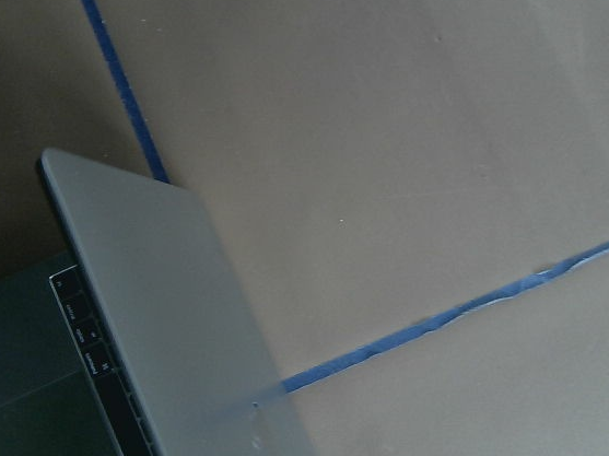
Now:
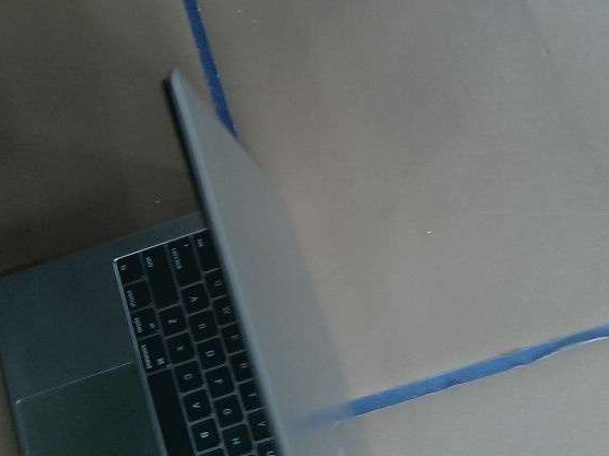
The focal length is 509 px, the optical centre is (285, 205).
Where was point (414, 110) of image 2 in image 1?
[320, 106]
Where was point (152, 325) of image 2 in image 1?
[93, 334]
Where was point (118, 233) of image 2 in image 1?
[50, 251]
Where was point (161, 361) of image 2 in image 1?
[105, 366]
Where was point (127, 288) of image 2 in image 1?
[65, 302]
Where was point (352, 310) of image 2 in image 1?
[278, 299]
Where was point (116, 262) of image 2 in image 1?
[52, 280]
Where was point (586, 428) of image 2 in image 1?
[489, 379]
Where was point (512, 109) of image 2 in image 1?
[410, 97]
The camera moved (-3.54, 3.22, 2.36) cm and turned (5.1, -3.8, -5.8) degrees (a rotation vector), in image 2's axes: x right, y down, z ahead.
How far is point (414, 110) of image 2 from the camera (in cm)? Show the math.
Same point in image 1: (320, 106)
Lens distortion: small
Corrected for the turn = (320, 106) rotated by (-5.1, 3.8, 5.8) degrees = (361, 157)
Disparity in x = 361 - 414 = -53 px
Pixels from centre = 361 - 285 = 76 px
Depth = (focal length × move right - pixels from centre × move ahead) / disparity = (509 × (-3.54) - 76 × 2.36) / (-53) = (-1801.86 - 179.36) / (-53) = -1981.22 / (-53) = 37.4 cm
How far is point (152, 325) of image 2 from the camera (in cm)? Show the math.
Same point in image 1: (93, 334)
Lens distortion: small
Corrected for the turn = (93, 334) rotated by (-5.1, 3.8, 5.8) degrees = (112, 361)
Disparity in x = 112 - 152 = -40 px
Pixels from centre = 112 - 285 = -173 px
Depth = (focal length × move right - pixels from centre × move ahead) / disparity = (509 × (-3.54) - (-173) × 2.36) / (-40) = (-1801.86 - (-408.28)) / (-40) = -1393.58 / (-40) = 34.8 cm
